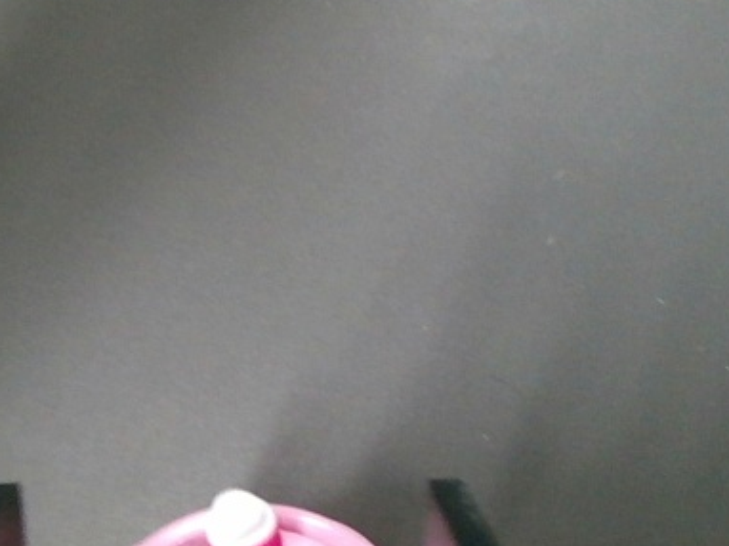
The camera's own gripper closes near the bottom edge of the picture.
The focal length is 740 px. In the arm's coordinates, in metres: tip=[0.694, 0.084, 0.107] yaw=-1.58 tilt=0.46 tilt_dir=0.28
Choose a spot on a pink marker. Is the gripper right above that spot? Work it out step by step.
Pink marker: at (243, 533)
Spot straight below the gripper: (226, 534)
Gap right in the image ≈ 0.006 m
Gap up in the image ≈ 0.000 m
Image right, in the arm's axes = (cos(yaw), sin(yaw)) = (cos(-1.58), sin(-1.58)) = (-0.009, -1.000)
Image up, in the arm's axes = (-sin(yaw), cos(yaw)) = (1.000, -0.009)
Move = gap right * image right + gap up * image up = 0.006 * (-0.009, -1.000) + 0.000 * (1.000, -0.009) = (0.000, -0.006) m
Goal = tip + move = (0.694, 0.084) + (0.000, -0.006) = (0.694, 0.078) m
Distance to move = sqrt(0.000^2 + (-0.006)^2) = 0.006 m
Lined up (within 0.02 m)? 0.006 < 0.02, so yes
